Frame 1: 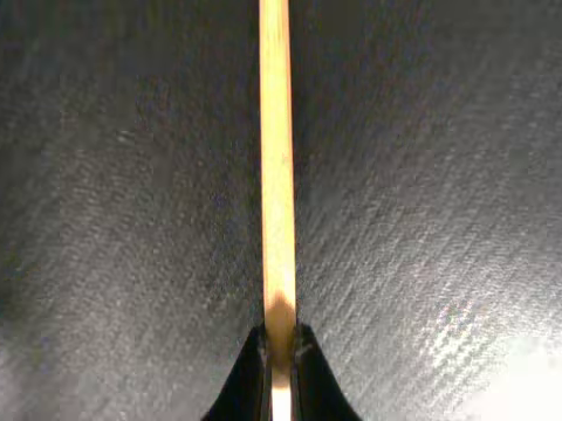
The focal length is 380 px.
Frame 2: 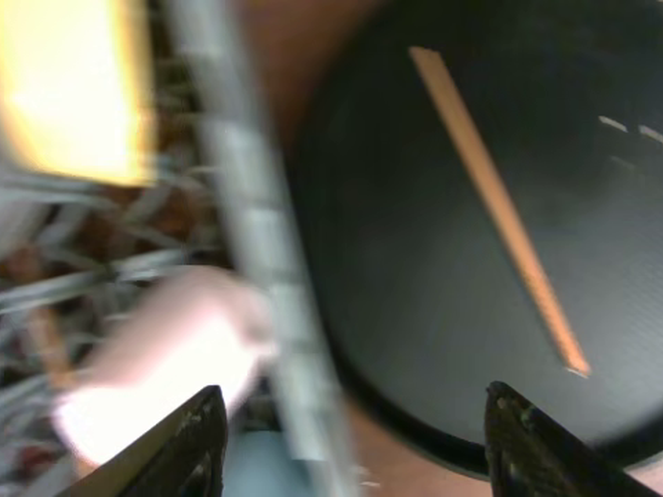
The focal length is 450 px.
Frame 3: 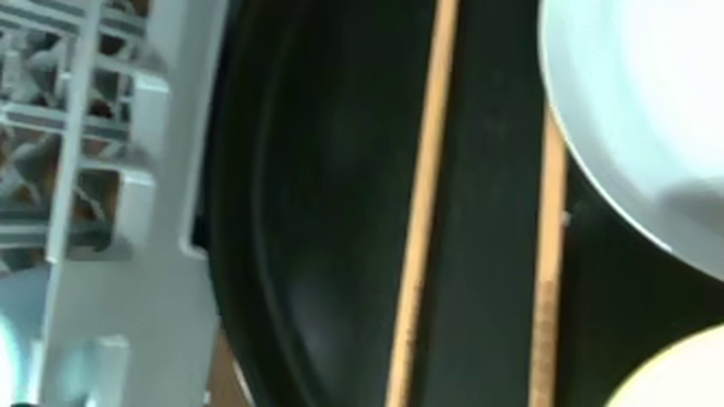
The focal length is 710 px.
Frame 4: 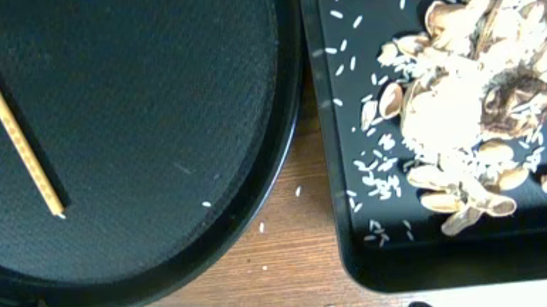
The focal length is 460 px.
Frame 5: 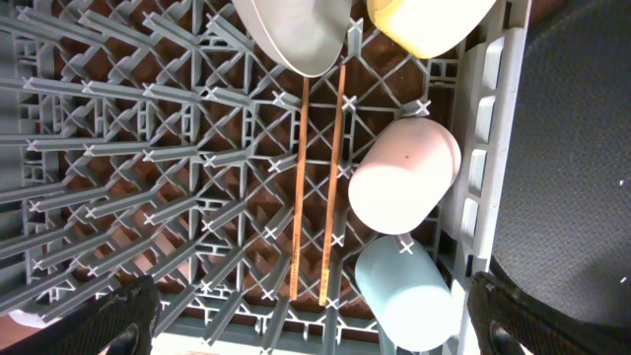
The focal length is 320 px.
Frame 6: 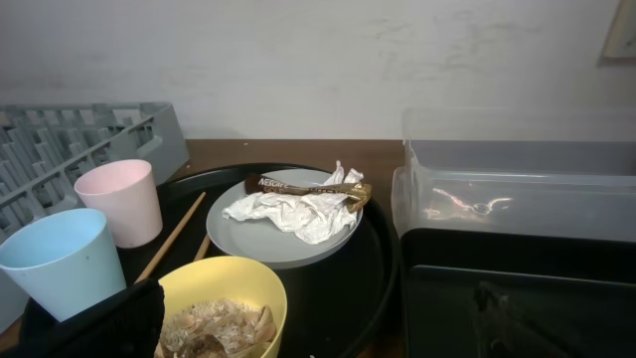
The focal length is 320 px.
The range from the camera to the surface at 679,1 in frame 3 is 10 in.
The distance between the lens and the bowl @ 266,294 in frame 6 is 11 in.
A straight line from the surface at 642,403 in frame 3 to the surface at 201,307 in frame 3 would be 8 in long.
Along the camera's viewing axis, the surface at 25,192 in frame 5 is 13 in out.
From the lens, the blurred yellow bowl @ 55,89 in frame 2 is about 7 in away.
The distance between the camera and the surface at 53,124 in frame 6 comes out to 24 in.
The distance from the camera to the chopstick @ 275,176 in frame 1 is 3 in.
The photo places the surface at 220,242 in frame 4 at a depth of 11 in.
